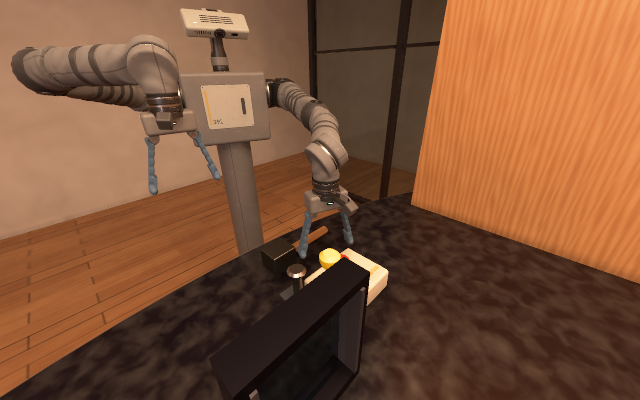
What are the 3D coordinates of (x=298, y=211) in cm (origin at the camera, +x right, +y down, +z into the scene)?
(-22.4, 12.0, 259.6)

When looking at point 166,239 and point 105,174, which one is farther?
point 105,174

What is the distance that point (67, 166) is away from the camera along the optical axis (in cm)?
236.2

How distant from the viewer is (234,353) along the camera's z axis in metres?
0.262

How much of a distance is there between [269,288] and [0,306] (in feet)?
6.992

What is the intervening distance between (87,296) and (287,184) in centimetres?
210.2

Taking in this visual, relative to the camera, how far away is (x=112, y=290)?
168.0 cm

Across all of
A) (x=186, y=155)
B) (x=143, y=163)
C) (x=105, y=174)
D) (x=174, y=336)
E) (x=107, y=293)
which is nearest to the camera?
(x=174, y=336)

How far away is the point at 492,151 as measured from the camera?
0.810 meters

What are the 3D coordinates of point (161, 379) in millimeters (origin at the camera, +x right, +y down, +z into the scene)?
(-305, 345, 478)

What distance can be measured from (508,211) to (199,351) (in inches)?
38.64

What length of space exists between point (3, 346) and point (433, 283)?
2.197 meters

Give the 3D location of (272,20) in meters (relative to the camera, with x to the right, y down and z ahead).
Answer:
(-0.636, -2.402, 3.331)

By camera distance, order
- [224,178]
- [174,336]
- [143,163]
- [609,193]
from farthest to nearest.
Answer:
[143,163], [224,178], [609,193], [174,336]

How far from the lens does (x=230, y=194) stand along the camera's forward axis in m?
1.199

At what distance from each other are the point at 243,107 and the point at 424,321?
0.959 metres

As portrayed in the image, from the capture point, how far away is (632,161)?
613 millimetres

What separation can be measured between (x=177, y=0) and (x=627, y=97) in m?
3.455

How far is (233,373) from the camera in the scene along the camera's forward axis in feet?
0.803

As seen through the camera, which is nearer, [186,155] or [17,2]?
[17,2]

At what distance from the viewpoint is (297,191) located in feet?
9.926

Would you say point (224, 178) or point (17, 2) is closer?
point (224, 178)

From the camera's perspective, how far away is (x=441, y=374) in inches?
18.93
